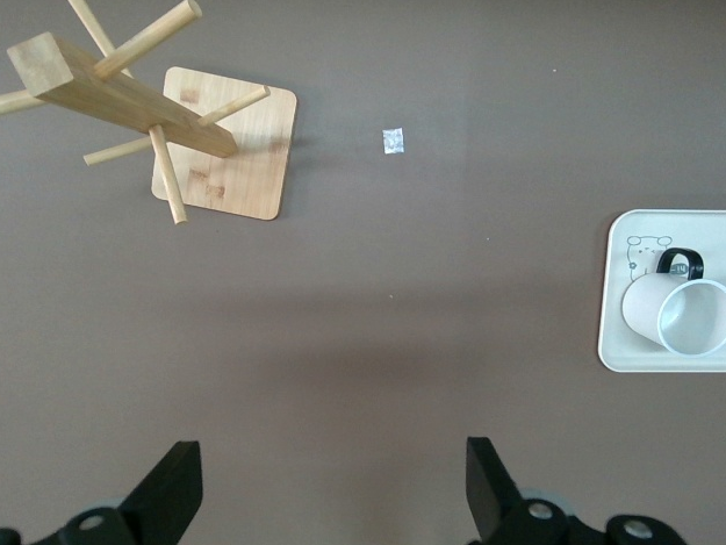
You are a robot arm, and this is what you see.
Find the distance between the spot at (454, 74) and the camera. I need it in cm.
Around 55.4 cm.
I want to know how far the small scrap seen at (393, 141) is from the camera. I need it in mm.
Around 564 mm.
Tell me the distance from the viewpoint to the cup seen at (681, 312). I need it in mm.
Around 600 mm.
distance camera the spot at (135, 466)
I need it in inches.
Around 24.3 in.
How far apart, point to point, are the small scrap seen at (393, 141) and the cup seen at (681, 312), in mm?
Around 450 mm.
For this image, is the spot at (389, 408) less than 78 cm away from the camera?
Yes.
